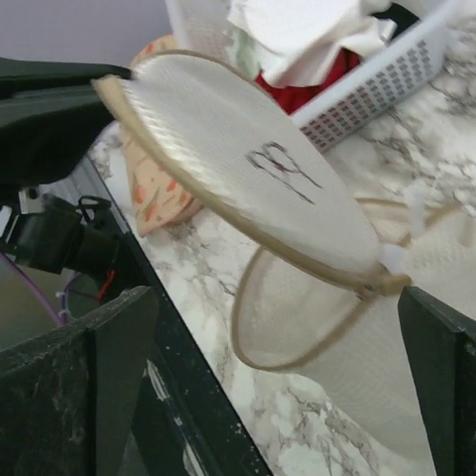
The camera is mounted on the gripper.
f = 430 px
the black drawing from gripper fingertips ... 79 millimetres
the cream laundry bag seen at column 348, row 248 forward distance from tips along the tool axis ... 45 millimetres
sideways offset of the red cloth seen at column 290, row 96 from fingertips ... right 6 millimetres
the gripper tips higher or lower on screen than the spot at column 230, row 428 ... higher
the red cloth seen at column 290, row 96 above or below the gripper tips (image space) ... above
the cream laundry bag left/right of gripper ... right
